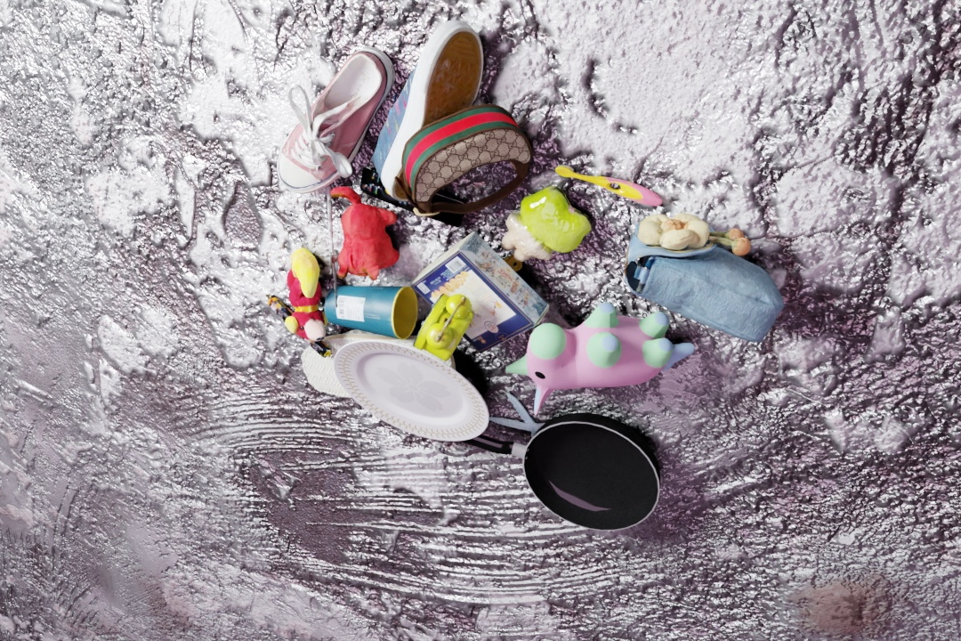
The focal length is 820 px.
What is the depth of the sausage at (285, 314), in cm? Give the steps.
Opposite edges: (268, 295), (331, 354)
True size parallel to the image plane ~ 13.4 cm
Apparent size = sqrt((331 - 268)**2 + (354 - 295)**2) = 86 px
Depth = focal length * true size / apparent size = 820 * 13.4 / 86 = 127.8 cm
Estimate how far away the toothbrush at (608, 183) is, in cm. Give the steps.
Opposite edges: (557, 166), (662, 202)
True size parallel to the image plane ~ 13.6 cm
Apparent size = sqrt((662 - 557)**2 + (202 - 166)**2) = 111 px
Depth = focal length * true size / apparent size = 820 * 13.6 / 111 = 100.5 cm
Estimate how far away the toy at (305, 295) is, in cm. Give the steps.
Opposite edges: (301, 247), (311, 343)
True size parallel to the image plane ~ 14.3 cm
Apparent size = sqrt((311 - 301)**2 + (343 - 247)**2) = 97 px
Depth = focal length * true size / apparent size = 820 * 14.3 / 97 = 120.9 cm
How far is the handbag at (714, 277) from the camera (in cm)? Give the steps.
Opposite edges: (630, 240), (782, 309)
True size parallel to the image plane ~ 19.7 cm
Apparent size = sqrt((782 - 630)**2 + (309 - 240)**2) = 167 px
Depth = focal length * true size / apparent size = 820 * 19.7 / 167 = 96.7 cm
